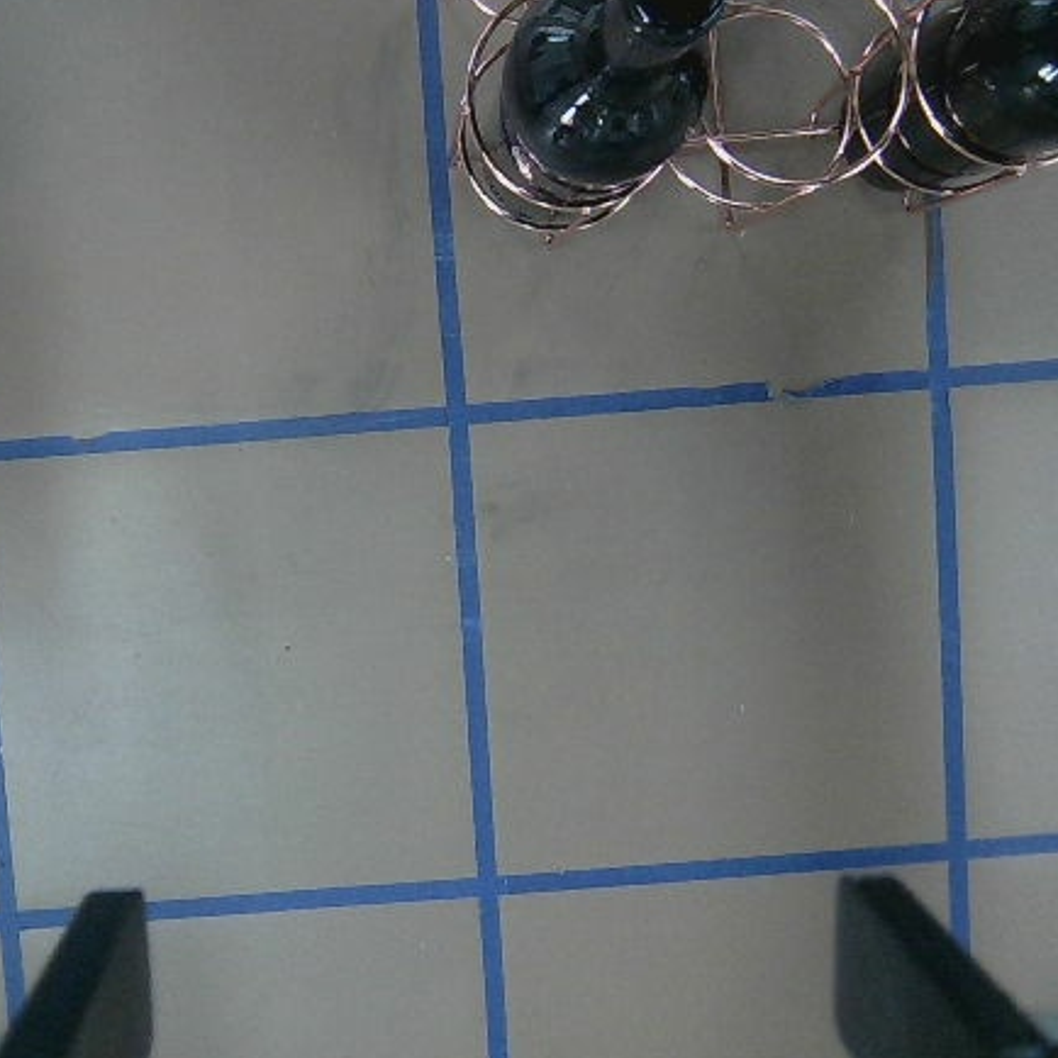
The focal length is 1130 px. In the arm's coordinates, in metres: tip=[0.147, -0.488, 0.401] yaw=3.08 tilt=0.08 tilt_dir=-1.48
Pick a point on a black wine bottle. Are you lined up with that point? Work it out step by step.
Black wine bottle: at (603, 69)
Going straight down, the gripper lands at: (437, 596)
Offset right in the image ≈ 0.051 m
Offset up in the image ≈ 0.189 m
Image right, in the arm's axes = (cos(yaw), sin(yaw)) = (cos(3.08), sin(3.08)) = (-0.998, 0.062)
Image up, in the arm's axes = (-sin(yaw), cos(yaw)) = (-0.062, -0.998)
Move = offset right · image right + offset up · image up = 0.051 · (-0.998, 0.062) + 0.189 · (-0.062, -0.998) = (-0.063, -0.185) m
Target = tip + move = (0.147, -0.488) + (-0.063, -0.185) = (0.084, -0.673) m
Distance to move = √((-0.063)² + (-0.185)²) = 0.195 m
Lined up (within 0.02 m)? 0.195 ≥ 0.02, so no
